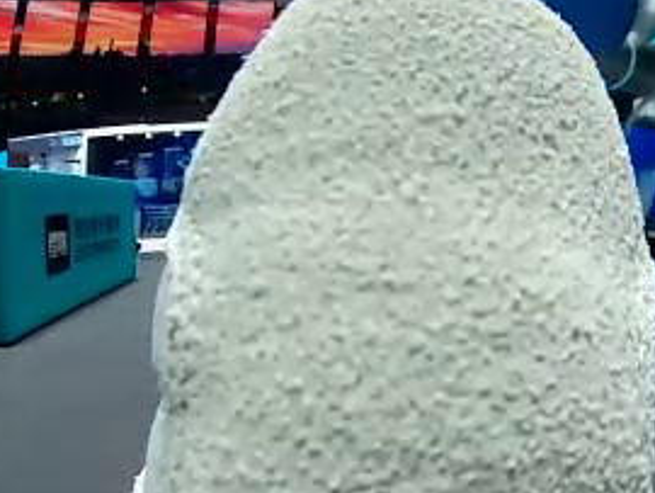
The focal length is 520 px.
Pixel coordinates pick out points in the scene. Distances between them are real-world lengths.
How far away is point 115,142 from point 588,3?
585.1cm

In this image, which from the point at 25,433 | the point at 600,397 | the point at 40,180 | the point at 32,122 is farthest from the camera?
the point at 32,122

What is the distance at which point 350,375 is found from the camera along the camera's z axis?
0.05 m

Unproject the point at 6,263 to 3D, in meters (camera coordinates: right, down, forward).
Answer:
(-0.258, 0.001, 0.354)

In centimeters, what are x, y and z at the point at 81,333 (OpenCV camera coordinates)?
(-21.0, 6.5, 39.7)

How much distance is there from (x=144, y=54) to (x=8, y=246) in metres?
5.78

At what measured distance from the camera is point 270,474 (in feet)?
0.16

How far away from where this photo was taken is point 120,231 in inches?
25.04

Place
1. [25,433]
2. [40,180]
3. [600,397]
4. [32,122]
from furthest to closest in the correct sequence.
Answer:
[32,122], [40,180], [25,433], [600,397]

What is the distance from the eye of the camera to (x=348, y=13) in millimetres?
61

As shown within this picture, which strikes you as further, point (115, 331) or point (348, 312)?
point (115, 331)

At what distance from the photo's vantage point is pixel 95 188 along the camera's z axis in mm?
547

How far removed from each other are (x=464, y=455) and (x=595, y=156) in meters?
0.04

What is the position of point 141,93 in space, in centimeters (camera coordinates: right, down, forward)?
(-210.3, -177.8, 539.1)

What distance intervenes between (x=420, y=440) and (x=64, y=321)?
475 millimetres

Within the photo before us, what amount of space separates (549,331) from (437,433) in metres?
0.02

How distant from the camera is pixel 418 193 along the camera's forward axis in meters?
0.06

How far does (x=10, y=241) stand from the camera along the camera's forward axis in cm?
36.0

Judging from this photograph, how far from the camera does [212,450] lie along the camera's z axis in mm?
51

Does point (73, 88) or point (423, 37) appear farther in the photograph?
point (73, 88)

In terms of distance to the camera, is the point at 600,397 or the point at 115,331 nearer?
the point at 600,397

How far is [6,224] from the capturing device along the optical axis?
35.3 cm
